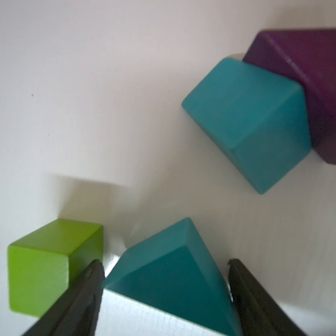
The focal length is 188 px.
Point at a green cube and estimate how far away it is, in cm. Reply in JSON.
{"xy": [53, 262], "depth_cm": 7.9}
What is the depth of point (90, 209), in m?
0.105
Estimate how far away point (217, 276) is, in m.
0.088
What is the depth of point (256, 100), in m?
0.068
